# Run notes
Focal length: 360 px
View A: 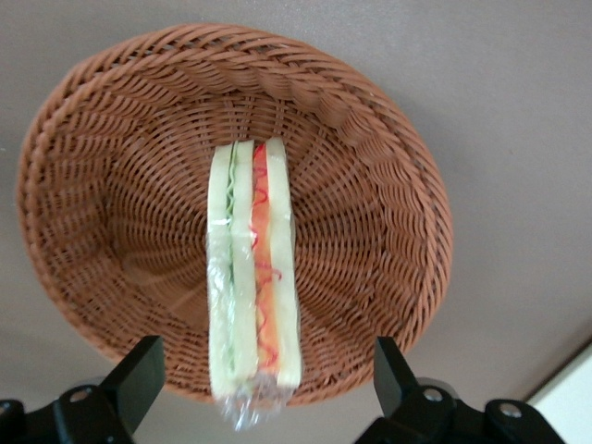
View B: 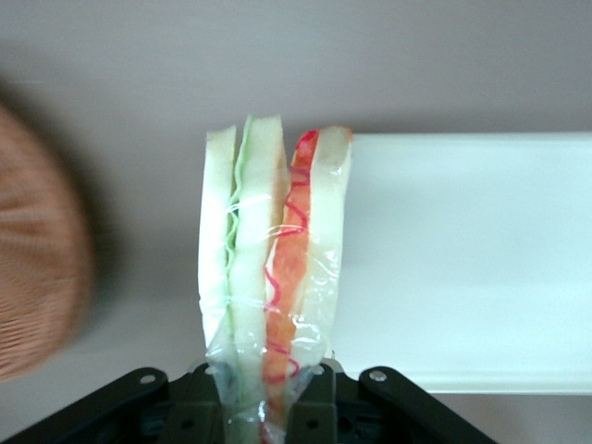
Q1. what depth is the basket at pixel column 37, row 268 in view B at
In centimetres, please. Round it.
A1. 31cm

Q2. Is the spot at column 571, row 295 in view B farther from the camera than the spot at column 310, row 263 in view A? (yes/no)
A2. yes

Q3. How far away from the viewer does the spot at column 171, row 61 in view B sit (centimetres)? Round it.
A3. 27cm

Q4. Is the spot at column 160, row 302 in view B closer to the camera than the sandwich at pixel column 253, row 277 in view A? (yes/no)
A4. no

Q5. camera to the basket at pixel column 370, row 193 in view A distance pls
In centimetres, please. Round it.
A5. 26cm

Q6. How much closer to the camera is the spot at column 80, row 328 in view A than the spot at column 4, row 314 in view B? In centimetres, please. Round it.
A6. 5cm

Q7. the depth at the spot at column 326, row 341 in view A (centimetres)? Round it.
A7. 31cm

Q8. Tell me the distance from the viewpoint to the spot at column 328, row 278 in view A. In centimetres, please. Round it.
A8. 29cm

